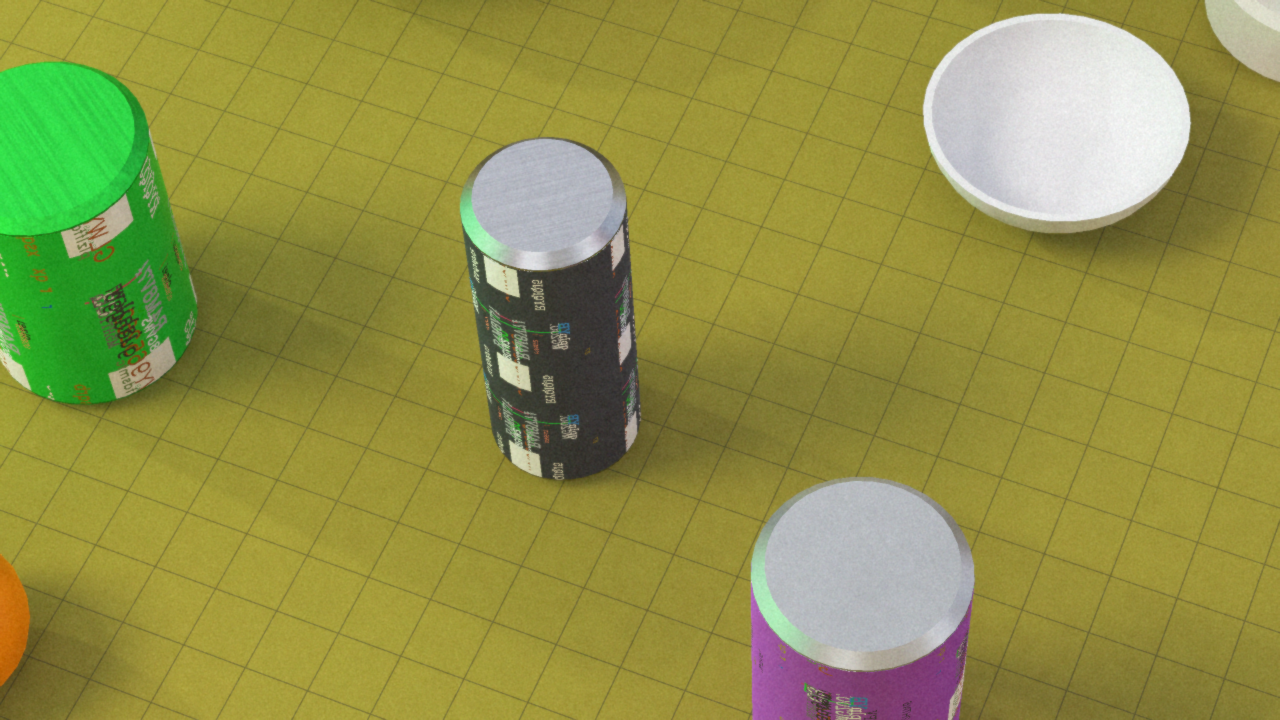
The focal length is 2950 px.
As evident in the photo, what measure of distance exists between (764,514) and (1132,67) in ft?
0.748

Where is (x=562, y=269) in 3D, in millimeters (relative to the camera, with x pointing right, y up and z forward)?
(-24, 28, 925)

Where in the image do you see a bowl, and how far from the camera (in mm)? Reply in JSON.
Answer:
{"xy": [1056, 122], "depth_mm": 1109}

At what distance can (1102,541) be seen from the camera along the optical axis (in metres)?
1.012

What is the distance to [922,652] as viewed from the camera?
2.811ft

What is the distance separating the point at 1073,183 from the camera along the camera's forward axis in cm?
109.3

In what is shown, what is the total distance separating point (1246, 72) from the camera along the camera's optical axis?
1124 mm

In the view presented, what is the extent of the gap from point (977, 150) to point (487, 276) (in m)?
0.244

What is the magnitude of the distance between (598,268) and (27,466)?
0.791ft

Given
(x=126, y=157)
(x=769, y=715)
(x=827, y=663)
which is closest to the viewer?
(x=827, y=663)

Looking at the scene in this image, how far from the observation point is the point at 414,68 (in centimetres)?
114.1

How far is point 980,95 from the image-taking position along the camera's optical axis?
1.108 meters

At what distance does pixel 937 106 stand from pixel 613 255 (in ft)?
0.662

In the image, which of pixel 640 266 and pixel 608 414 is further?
pixel 640 266

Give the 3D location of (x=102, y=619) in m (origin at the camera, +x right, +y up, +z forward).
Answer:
(-0.184, -0.089, 1.009)

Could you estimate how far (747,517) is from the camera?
1.023m

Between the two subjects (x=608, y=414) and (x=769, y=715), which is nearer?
(x=769, y=715)

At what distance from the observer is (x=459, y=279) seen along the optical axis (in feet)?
3.556
